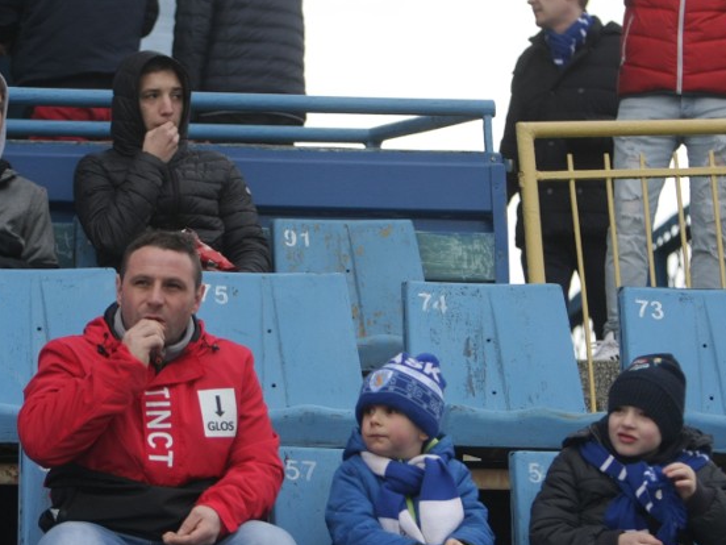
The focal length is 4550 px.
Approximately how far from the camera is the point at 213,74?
15.9m

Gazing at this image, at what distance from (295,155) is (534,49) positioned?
4.43 ft

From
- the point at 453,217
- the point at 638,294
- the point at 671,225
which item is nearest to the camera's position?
the point at 638,294

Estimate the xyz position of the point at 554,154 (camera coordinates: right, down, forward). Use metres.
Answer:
(0.66, -0.40, 15.65)

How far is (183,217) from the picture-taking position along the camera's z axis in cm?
1358

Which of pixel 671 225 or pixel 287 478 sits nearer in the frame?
pixel 287 478

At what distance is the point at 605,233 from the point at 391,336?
2.18 m

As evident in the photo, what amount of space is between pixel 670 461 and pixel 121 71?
3.40 m

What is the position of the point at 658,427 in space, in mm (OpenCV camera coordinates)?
(694, 363, 10697)

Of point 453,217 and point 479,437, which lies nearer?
point 479,437

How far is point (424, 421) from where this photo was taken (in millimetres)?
10423

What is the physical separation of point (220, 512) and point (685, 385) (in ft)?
6.47

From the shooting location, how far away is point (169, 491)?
9.88 metres

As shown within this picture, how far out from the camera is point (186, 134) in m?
13.9

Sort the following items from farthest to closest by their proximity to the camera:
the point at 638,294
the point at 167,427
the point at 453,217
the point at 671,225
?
the point at 671,225, the point at 453,217, the point at 638,294, the point at 167,427

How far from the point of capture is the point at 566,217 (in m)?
15.3

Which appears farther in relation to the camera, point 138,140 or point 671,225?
point 671,225

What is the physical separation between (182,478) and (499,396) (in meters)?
2.40

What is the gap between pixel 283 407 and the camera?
12004 mm

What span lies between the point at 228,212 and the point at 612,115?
2553mm

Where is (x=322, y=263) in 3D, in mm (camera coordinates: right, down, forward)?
(-126, -27, 14227)

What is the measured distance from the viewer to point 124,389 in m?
9.58

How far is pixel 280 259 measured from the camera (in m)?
14.1
